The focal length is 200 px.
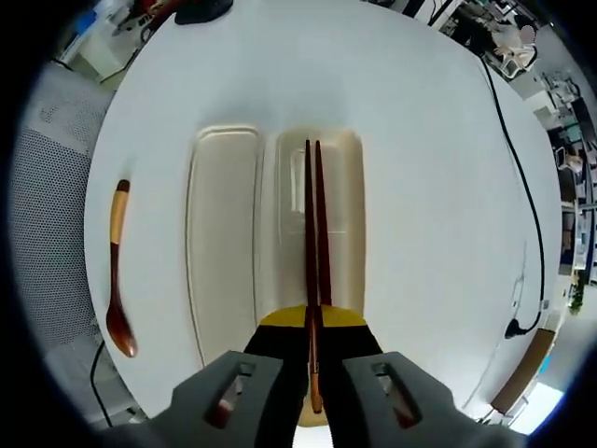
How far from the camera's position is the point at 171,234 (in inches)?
4.79

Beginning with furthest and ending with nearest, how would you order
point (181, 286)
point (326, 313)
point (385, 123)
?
1. point (385, 123)
2. point (181, 286)
3. point (326, 313)

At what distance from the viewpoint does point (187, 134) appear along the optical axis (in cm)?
12.7

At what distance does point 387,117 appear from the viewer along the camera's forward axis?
145 millimetres

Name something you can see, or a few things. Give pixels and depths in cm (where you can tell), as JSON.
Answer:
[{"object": "flat lid", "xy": [222, 238], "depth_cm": 12.6}, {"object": "wooden spoon", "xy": [115, 275]}, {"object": "beige cutlery case", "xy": [350, 219], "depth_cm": 13.0}]

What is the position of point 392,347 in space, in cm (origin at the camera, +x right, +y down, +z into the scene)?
(7.4, 11.3, 13.4)

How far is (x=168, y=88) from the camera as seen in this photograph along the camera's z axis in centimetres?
12.6

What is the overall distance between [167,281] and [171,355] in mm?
77

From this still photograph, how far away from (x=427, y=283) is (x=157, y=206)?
0.231m

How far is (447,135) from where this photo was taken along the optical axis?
15.2 cm

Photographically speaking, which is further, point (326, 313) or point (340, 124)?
point (340, 124)

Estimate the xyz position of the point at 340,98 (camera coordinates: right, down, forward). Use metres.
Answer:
(0.027, -0.100, 0.141)

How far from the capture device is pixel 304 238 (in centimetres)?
12.7

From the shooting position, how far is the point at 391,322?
13.5 cm

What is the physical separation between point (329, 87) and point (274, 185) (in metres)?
0.099

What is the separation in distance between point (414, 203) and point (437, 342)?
147 mm

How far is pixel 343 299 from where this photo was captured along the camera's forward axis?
12.6cm
